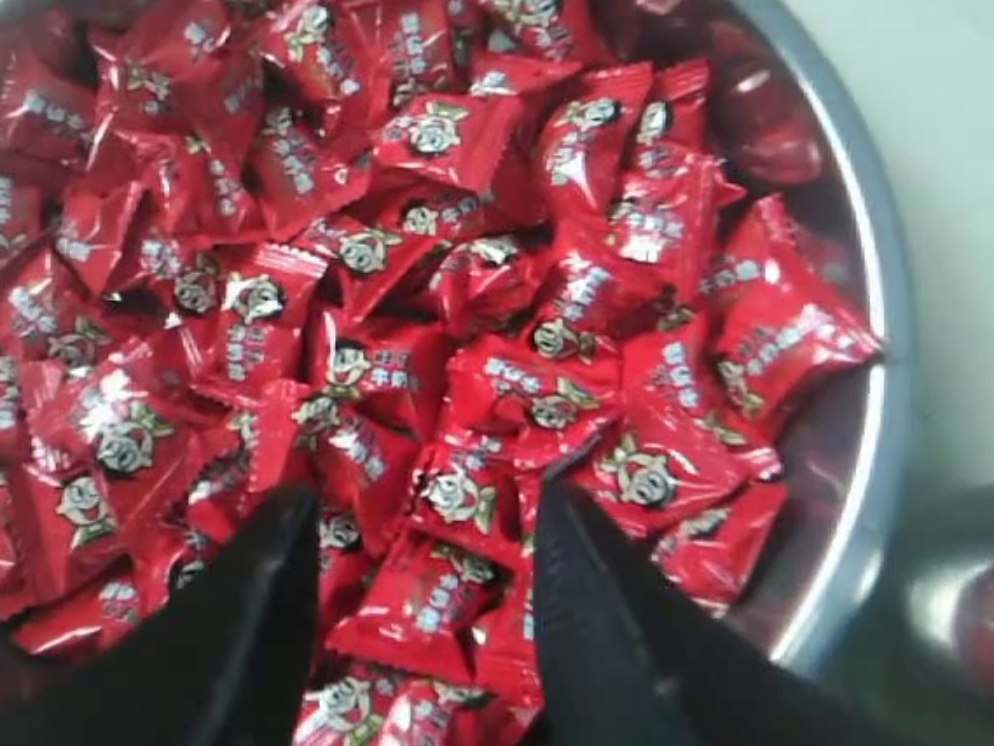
Relative to where the gripper currently aims, the red candies @ [399, 280] lies 6 mm left and 8 mm up.
Measured sideways from the fingers, the position of the steel bowl @ [879, 280] is 90 mm right.
Measured from the camera, the red candies @ [399, 280] is 206 mm away.
